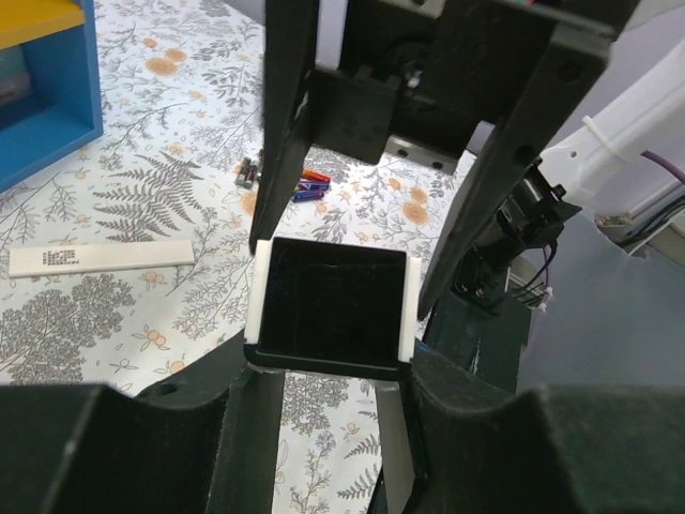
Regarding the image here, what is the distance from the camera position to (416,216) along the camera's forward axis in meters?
0.584

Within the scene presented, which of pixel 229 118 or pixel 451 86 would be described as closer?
pixel 451 86

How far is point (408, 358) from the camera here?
9.1 cm

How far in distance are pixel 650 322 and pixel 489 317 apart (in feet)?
1.055

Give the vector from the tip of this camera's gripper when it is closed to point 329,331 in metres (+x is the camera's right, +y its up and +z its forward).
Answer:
(0.000, 0.004, -0.064)

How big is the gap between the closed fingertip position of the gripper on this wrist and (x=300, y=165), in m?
0.094

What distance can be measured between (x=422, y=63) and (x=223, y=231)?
31.3 cm

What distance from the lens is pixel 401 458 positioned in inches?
3.17

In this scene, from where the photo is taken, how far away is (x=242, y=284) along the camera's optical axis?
16.63 inches

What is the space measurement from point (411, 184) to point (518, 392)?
317 millimetres

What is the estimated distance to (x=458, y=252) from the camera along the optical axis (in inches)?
6.97

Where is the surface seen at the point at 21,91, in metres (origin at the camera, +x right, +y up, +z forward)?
(-0.325, 0.176, 0.431)

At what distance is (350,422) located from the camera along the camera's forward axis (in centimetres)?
38.1

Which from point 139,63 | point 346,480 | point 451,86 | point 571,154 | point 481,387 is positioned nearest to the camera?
point 481,387

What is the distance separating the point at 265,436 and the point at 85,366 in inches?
11.52

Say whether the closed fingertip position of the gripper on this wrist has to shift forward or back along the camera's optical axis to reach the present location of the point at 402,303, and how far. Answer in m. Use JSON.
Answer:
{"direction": "back", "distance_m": 0.062}

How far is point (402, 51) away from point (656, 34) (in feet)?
2.077

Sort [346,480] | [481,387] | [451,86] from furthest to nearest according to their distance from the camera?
[346,480] → [451,86] → [481,387]

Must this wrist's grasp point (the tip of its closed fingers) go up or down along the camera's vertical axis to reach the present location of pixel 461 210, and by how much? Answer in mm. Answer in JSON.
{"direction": "up", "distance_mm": 39}

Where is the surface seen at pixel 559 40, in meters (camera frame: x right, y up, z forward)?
(0.076, 0.074, 0.139)

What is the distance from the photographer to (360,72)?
0.193 m

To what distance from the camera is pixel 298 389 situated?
381 mm

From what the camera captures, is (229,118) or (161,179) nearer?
(161,179)

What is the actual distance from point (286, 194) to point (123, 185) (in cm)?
31.0

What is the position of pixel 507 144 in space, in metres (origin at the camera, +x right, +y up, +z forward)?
(0.068, 0.045, 0.162)

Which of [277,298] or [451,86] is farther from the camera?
[451,86]

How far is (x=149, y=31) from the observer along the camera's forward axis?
60.6cm
